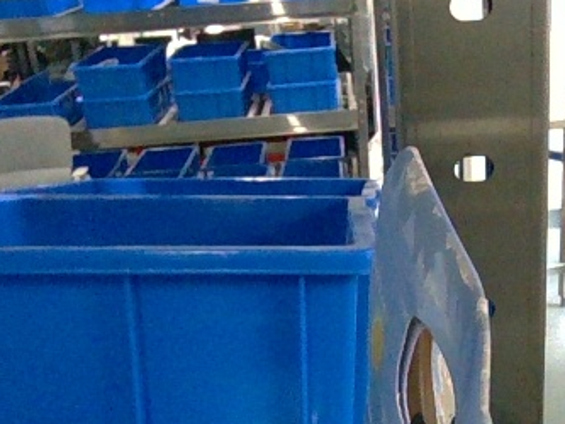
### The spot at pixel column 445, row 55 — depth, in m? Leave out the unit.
0.220

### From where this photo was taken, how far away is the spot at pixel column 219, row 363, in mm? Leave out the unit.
407

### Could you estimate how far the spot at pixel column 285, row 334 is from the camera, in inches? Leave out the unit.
15.8

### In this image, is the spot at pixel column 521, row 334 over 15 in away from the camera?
No

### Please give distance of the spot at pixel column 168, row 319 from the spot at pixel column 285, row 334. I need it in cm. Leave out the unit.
6.8

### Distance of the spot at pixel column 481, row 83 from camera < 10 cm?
No

